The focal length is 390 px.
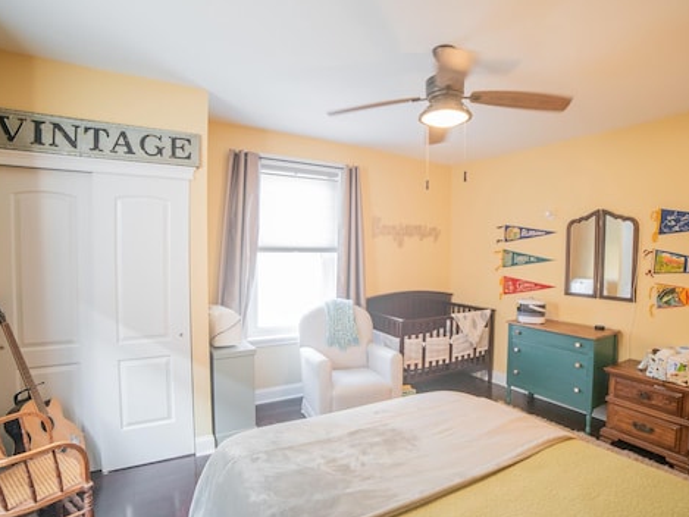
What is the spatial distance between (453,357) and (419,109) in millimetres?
2396

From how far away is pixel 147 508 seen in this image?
2.19 m

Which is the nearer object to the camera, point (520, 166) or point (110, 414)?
point (110, 414)

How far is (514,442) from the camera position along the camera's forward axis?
1.62 m

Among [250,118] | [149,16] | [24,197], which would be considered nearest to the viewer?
[149,16]

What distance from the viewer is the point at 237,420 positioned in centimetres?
290

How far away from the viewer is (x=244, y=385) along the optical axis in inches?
115

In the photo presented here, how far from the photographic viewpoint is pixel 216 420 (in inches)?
112

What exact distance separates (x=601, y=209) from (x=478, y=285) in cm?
153

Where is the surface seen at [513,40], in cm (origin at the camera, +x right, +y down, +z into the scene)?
(87, -111, 199)

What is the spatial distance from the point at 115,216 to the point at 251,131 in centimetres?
154

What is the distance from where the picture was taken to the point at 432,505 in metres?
1.24

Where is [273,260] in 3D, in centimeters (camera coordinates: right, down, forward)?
(-69, 3, 390)

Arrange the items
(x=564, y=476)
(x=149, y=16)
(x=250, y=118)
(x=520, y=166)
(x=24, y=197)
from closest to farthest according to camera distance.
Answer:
(x=564, y=476) < (x=149, y=16) < (x=24, y=197) < (x=250, y=118) < (x=520, y=166)

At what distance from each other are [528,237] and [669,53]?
2130mm

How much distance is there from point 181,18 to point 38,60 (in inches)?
44.5

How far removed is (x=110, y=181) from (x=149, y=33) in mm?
954

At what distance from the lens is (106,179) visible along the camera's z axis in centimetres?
255

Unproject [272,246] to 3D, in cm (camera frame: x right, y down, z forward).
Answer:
(-70, -12, 386)

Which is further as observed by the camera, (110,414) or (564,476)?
(110,414)

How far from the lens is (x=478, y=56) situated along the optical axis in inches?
84.8

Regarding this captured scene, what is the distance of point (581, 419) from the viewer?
334 cm

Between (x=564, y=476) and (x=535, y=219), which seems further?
(x=535, y=219)
